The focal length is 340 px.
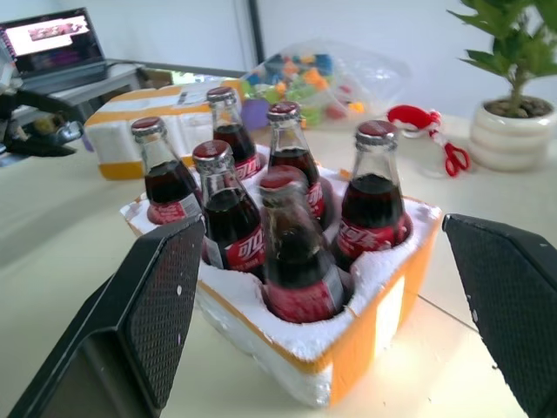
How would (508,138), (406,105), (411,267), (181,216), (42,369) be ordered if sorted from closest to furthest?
(42,369), (411,267), (181,216), (508,138), (406,105)

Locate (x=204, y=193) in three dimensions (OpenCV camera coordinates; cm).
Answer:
(-5.3, -1.0, 25.0)

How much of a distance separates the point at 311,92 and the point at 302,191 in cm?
49.2

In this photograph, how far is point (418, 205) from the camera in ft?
0.92

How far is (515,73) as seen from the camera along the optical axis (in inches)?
17.63

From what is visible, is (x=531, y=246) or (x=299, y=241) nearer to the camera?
(x=531, y=246)

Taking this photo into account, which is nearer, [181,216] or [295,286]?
[295,286]

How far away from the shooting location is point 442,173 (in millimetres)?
489

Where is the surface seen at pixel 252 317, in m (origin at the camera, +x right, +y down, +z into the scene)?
(-0.017, 0.070, 0.221)

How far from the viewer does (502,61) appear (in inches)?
17.55

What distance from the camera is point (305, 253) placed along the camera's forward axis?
0.20m

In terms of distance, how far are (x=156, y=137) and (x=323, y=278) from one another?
0.18 m

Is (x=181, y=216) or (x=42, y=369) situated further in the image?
(x=181, y=216)

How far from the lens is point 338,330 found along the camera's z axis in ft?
0.66

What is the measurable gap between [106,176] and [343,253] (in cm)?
49.0

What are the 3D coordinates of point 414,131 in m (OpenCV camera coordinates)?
(0.224, -0.126, 0.568)

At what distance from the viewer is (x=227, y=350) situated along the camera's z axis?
0.31 meters

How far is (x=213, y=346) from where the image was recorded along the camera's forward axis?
1.031ft

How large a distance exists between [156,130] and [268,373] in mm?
220

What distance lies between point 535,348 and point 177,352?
0.07 meters

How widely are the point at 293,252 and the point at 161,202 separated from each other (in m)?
0.16

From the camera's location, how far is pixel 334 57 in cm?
67.9

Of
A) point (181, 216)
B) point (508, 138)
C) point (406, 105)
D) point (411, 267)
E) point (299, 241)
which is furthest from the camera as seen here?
point (406, 105)
